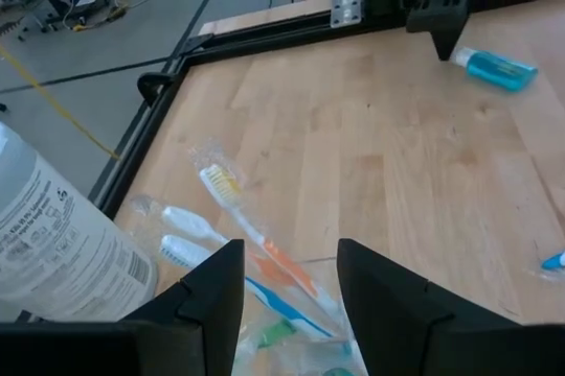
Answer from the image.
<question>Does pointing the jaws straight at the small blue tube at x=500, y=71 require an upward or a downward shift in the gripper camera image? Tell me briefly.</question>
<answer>Go up to aim at the small blue tube at x=500, y=71.</answer>
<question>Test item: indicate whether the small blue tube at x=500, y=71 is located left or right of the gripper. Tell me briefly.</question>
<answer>Right!</answer>
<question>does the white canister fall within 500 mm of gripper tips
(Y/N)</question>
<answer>Y</answer>
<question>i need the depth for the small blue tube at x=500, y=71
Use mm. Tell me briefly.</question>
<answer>About 396 mm.</answer>
